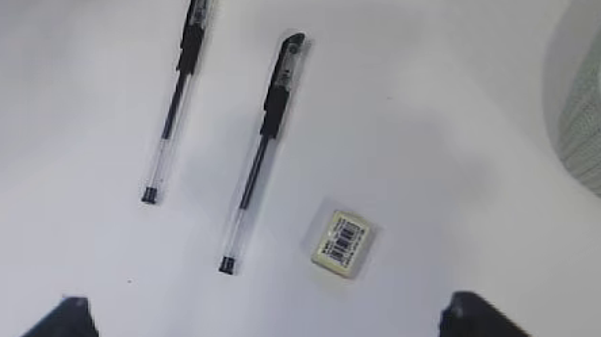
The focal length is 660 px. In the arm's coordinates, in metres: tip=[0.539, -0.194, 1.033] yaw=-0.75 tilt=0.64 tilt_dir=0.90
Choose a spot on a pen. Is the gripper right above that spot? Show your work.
Pen: pixel (196, 16)
Where the gripper would land: (281, 316)
Offset right in the picture ≈ -0.050 m
Offset up in the picture ≈ 0.179 m
Picture right, in the arm's axes = (cos(yaw), sin(yaw)) = (cos(-0.75), sin(-0.75)) = (0.732, -0.682)
Picture up, in the arm's axes = (-sin(yaw), cos(yaw)) = (0.682, 0.732)
Move = offset right × picture right + offset up × picture up = -0.050 × (0.732, -0.682) + 0.179 × (0.682, 0.732) = (0.085, 0.165) m
Goal = tip + move = (0.539, -0.194) + (0.085, 0.165) = (0.624, -0.029) m
Length of the move = √(0.085² + 0.165²) = 0.186 m
Lined up (within 0.02 m)? 0.186 ≥ 0.02, so no
